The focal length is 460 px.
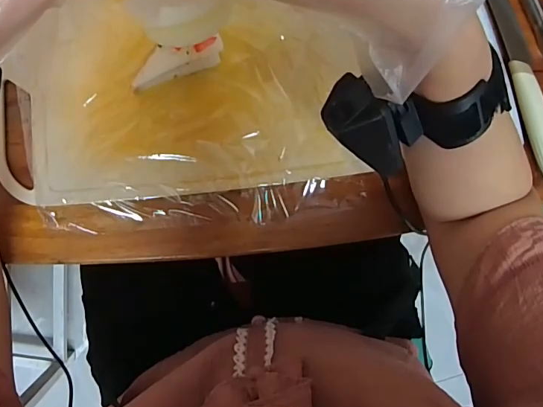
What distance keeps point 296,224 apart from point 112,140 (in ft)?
0.511

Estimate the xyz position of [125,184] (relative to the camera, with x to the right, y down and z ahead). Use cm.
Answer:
(-10.7, -1.3, 32.7)

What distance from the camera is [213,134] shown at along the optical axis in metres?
0.341

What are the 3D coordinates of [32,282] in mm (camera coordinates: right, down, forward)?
(-561, 211, 994)

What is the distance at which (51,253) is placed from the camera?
1.065ft

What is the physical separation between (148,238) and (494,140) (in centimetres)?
24.9

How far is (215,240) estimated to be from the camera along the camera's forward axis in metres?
0.349

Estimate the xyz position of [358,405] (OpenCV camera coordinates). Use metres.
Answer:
(0.054, 0.114, 0.239)

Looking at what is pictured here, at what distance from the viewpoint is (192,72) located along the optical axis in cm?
33.4

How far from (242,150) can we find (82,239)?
5.47 inches

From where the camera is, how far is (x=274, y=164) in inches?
13.66

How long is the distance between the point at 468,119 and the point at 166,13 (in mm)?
155

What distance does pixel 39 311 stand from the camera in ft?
3.207

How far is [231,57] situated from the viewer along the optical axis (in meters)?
0.341

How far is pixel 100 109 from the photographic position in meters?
0.326

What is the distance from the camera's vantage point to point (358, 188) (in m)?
0.365
